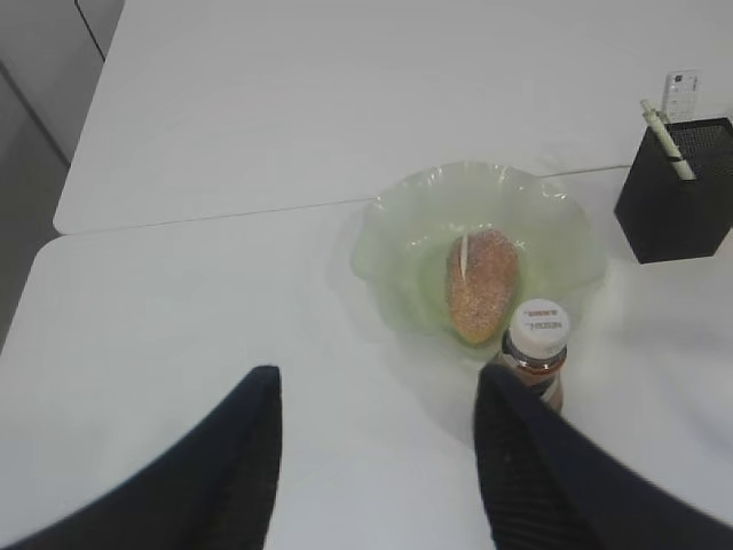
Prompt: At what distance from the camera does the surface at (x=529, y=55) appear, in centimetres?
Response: ~77 cm

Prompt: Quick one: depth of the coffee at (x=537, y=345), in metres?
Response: ~0.31 m

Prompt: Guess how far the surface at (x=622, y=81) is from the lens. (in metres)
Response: ~0.71 m

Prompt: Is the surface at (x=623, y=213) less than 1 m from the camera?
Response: yes

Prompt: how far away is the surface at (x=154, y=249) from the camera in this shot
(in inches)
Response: ~24 in

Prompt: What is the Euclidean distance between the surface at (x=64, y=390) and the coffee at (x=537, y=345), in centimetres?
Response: ~41 cm

